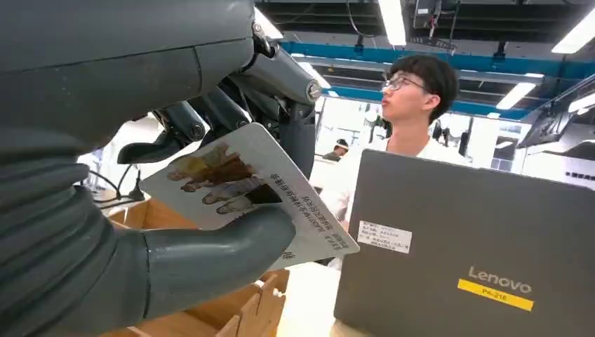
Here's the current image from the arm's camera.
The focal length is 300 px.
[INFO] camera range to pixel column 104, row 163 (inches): 30
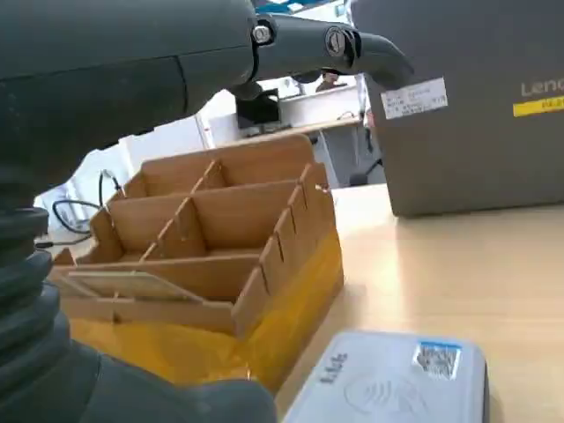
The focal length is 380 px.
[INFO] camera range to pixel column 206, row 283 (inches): 9
